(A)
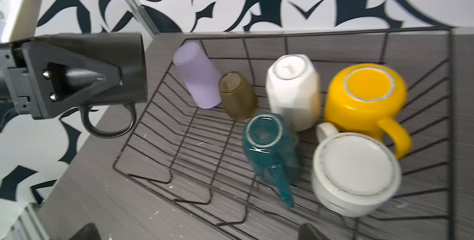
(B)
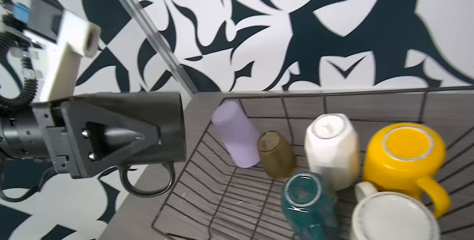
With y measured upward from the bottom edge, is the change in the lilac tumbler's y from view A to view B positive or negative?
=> Negative
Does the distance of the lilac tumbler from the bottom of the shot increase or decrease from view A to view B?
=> Decrease
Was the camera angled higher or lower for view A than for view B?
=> Lower
